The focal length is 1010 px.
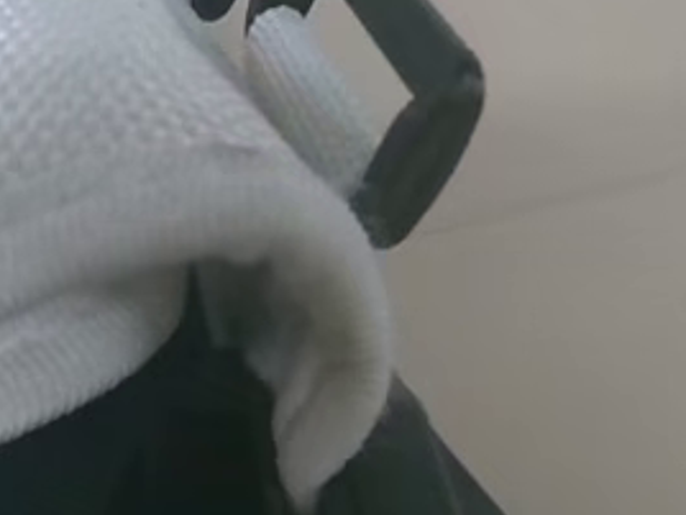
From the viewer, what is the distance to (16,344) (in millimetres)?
65

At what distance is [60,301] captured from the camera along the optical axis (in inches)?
2.60

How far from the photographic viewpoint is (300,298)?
0.07 meters

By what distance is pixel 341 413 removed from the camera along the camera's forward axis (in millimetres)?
68

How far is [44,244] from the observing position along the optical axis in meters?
0.06

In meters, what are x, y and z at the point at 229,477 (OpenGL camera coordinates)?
(-0.007, -0.014, -0.062)

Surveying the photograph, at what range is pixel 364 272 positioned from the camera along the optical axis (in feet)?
0.23

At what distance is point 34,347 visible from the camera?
2.57 inches

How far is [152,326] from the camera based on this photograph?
6.8 cm

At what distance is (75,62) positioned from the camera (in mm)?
70

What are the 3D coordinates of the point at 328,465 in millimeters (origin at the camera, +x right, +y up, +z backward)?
(-1, -14, -66)
